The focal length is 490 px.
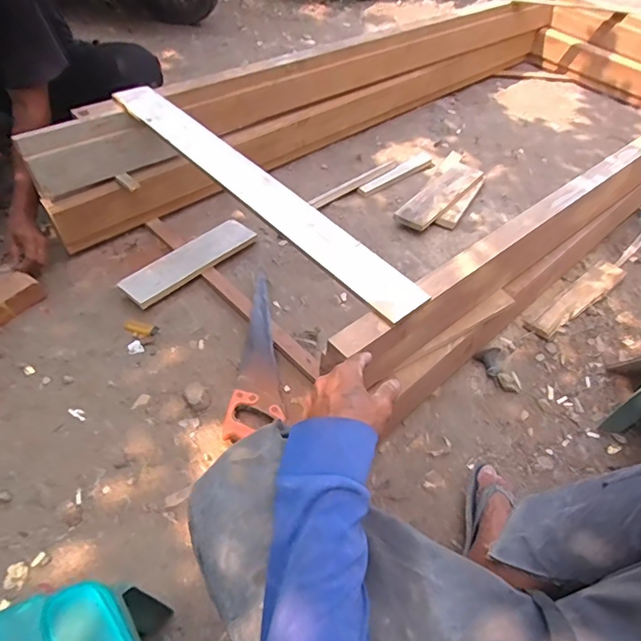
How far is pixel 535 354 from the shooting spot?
1.03 m

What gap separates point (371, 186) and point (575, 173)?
63.5 cm

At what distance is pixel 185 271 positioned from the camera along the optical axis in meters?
1.11

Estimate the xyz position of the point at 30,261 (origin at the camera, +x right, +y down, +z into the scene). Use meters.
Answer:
(-0.621, -0.125, 1.095)

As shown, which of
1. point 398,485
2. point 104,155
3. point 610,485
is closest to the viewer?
point 610,485

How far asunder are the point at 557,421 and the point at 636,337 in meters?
0.32

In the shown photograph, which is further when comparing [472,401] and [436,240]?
[436,240]

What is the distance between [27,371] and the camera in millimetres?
990

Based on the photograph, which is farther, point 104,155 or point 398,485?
point 104,155

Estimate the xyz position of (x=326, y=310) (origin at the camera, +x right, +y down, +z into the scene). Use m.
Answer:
(0.017, -0.023, 1.126)

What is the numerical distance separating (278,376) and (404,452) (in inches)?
12.02

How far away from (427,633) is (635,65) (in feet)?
6.40

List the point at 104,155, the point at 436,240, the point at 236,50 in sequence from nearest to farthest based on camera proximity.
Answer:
1. the point at 104,155
2. the point at 436,240
3. the point at 236,50

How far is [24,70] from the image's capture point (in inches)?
41.59

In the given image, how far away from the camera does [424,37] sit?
57.66 inches

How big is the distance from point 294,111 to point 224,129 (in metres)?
0.20

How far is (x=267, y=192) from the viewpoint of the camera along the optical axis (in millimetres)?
886

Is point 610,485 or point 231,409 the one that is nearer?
point 610,485

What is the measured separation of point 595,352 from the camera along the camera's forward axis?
40.67 inches

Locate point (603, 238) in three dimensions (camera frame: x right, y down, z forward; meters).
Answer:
(0.754, -0.218, 1.255)

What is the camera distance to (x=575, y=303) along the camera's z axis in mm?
1094

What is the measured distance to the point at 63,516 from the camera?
32.42 inches

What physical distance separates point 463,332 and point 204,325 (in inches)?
21.83
